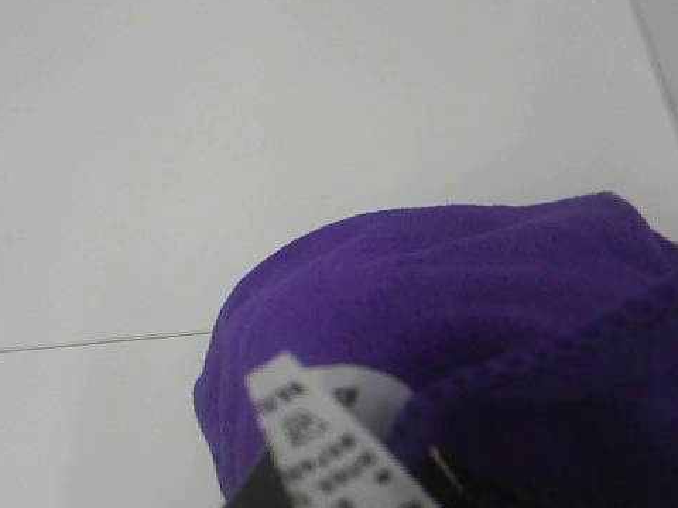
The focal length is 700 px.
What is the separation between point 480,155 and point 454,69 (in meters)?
0.103

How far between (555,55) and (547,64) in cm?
1.4

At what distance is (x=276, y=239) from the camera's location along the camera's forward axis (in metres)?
0.608

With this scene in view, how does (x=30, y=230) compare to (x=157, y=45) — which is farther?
(x=157, y=45)

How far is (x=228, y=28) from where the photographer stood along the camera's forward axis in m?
0.725

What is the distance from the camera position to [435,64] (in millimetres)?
691

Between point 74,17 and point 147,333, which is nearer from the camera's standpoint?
point 147,333

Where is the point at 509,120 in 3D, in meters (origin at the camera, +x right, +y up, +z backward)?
(0.156, 0.123, -0.654)

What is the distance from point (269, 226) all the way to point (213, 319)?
0.097m

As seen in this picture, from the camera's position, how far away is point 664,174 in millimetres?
619

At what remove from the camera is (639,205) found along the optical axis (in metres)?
0.607

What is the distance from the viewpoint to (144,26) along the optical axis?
0.733 metres

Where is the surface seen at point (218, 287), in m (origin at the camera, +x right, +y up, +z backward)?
(-0.101, -0.028, -0.588)

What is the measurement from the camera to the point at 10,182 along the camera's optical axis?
65.1 centimetres

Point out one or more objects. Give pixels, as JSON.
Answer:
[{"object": "towel", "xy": [489, 343]}]

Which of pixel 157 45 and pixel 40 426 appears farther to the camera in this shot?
pixel 157 45

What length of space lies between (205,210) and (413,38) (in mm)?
272

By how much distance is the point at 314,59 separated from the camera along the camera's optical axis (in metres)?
0.701
